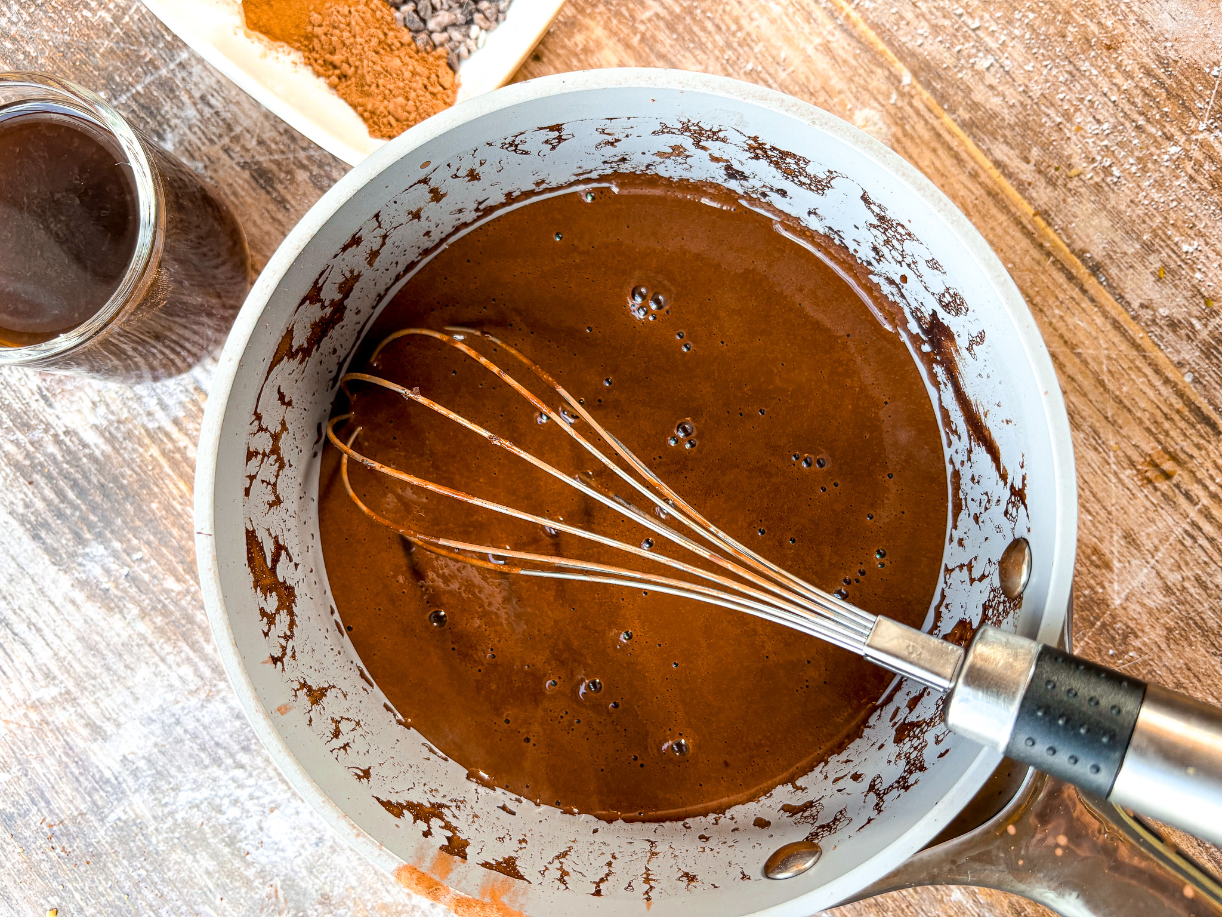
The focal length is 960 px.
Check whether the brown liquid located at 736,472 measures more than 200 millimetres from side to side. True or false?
false
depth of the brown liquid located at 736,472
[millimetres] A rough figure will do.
It's 233 millimetres away.
